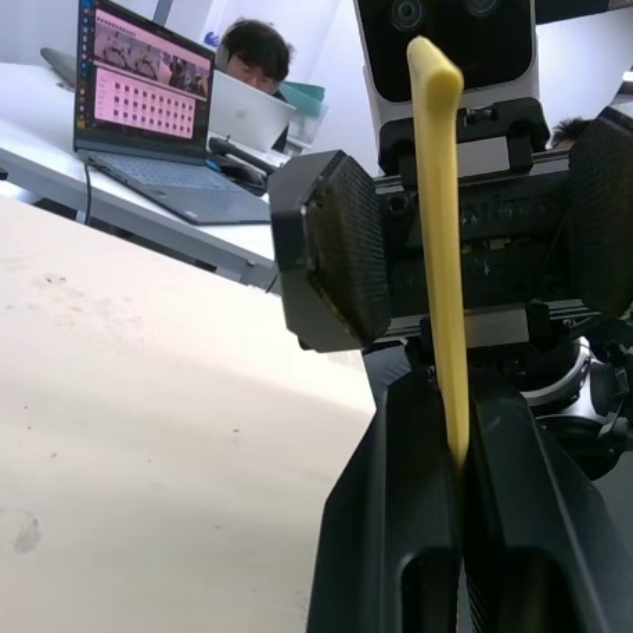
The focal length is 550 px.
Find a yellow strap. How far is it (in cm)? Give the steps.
Location: (437, 233)
Edge pixels: (433, 43), (465, 459)
Size in pixels = √((465 - 433)² + (459 - 43)²) = 417 px
Real size ≈ 5.0 cm
Depth = focal length · real size / size in pixels = 550 · 5.0 / 417 = 6.6 cm
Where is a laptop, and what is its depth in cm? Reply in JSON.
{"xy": [154, 103], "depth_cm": 94.2}
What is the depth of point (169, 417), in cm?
35.3
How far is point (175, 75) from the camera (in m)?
0.965
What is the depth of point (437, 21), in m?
0.134
